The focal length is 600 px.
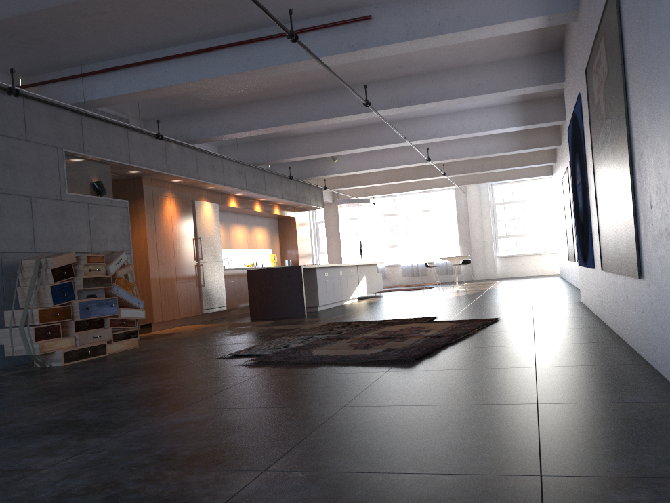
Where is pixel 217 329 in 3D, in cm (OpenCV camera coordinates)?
(-195, 129, 1004)

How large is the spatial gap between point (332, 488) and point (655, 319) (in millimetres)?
2568

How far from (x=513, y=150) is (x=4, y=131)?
1158 centimetres

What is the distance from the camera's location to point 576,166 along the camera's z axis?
324 inches

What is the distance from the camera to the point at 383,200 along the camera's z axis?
82.1ft

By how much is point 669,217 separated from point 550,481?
1.78m

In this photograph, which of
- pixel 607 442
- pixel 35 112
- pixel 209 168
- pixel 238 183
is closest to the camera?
pixel 607 442

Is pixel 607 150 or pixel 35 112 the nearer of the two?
pixel 607 150

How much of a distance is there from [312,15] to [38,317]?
4758 mm

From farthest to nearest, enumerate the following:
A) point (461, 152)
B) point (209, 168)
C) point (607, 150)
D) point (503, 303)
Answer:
point (461, 152) > point (209, 168) > point (503, 303) > point (607, 150)

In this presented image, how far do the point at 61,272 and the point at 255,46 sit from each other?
3660 mm

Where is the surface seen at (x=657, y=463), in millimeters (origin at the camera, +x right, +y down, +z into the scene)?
(1190, 781, 2149)

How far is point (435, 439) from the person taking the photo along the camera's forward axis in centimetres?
270

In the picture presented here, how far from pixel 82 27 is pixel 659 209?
268 inches

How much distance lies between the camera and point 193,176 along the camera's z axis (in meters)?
11.3

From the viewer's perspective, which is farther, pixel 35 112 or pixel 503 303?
pixel 503 303

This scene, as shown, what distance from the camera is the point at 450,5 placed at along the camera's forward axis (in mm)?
7045

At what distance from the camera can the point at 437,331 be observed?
6678 mm

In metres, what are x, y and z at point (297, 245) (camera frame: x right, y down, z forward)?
(-1.06, -0.18, 17.25)

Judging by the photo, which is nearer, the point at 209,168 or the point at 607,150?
the point at 607,150

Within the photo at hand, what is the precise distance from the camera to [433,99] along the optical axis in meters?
9.99

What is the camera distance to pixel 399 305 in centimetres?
1221

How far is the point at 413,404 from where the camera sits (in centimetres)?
343
